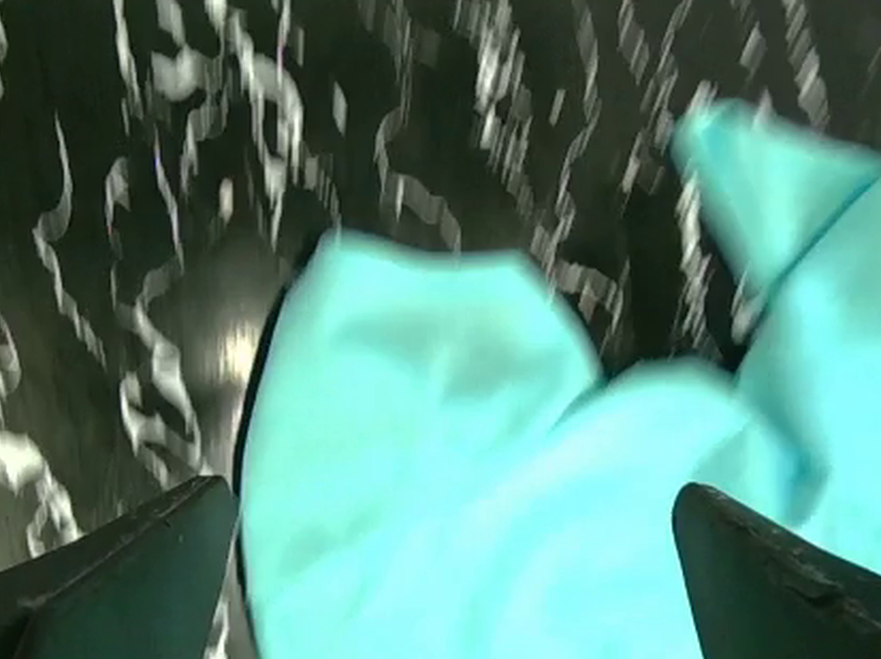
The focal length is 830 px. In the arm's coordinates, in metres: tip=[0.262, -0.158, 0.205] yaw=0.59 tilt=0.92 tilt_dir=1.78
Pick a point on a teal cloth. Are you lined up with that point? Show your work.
Teal cloth: at (472, 619)
Spot straight below the gripper: (239, 420)
Error right in the picture ~ 0.100 m
Error up in the picture ~ -0.088 m
Picture right, in the arm's axes = (cos(yaw), sin(yaw)) = (cos(0.59), sin(0.59)) = (0.831, 0.556)
Picture up, in the arm's axes = (-sin(yaw), cos(yaw)) = (-0.556, 0.831)
Move = error right * picture right + error up * picture up = 0.100 * (0.831, 0.556) + (-0.088) * (-0.556, 0.831) = (0.132, -0.018) m
Goal = tip + move = (0.262, -0.158) + (0.132, -0.018) = (0.394, -0.176) m
Length of the move = sqrt(0.132**2 + (-0.018)**2) = 0.133 m
Lined up (within 0.02 m)? 0.133 >= 0.02, so no
